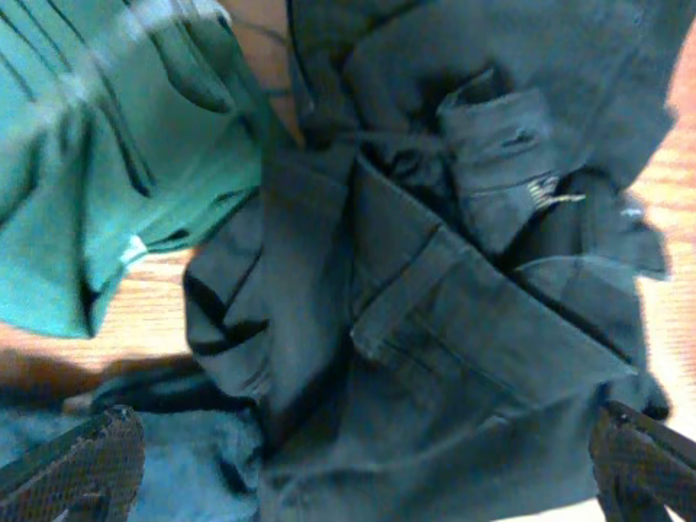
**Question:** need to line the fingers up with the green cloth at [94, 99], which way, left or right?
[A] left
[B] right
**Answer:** A

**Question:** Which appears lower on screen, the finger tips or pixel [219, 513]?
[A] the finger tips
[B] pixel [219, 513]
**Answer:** B

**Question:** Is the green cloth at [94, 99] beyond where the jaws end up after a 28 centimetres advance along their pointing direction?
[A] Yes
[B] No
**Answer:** B

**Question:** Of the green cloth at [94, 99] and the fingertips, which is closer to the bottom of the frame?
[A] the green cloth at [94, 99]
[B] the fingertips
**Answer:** B

